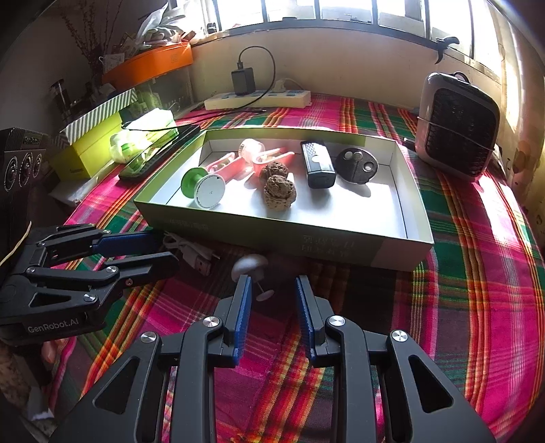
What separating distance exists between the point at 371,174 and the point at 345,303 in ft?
0.42

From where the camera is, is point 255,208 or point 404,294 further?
point 255,208

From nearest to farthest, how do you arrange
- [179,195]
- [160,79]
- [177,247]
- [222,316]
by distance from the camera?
[222,316] → [177,247] → [179,195] → [160,79]

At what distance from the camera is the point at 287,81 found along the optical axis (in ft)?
1.35

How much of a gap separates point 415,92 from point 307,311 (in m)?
0.57

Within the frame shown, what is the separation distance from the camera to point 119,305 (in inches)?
5.40

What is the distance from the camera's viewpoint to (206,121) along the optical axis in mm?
387

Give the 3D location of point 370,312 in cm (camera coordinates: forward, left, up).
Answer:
(11.9, -6.5, -5.5)

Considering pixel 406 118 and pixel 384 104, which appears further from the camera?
pixel 384 104

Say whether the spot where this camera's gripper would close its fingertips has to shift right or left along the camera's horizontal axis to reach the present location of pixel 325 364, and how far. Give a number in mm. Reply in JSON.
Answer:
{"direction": "right", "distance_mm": 19}

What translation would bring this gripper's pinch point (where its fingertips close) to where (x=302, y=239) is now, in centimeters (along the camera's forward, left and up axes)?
(0.5, -2.0, 3.0)

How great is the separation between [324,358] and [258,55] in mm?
625

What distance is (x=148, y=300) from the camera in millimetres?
139

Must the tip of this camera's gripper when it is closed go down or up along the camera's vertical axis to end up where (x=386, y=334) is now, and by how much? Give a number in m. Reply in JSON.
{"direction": "down", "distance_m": 0.031}

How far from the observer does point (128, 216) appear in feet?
0.69

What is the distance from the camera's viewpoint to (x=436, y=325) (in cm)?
10.1

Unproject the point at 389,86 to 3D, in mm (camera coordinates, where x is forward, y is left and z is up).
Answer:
(368, -295, 354)

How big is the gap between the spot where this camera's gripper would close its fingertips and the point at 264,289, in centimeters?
1.1

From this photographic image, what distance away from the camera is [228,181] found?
0.733ft

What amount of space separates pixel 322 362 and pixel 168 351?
58 millimetres

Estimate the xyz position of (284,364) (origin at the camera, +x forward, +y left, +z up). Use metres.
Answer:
(0.105, -0.008, -0.080)

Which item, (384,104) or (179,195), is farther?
(384,104)

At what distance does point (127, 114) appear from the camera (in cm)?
44.2

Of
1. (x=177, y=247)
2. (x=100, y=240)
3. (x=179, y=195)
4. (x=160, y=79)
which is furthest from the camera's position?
(x=160, y=79)

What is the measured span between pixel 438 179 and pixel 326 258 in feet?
0.66

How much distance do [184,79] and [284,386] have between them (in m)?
0.70

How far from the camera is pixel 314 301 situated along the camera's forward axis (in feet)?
0.31
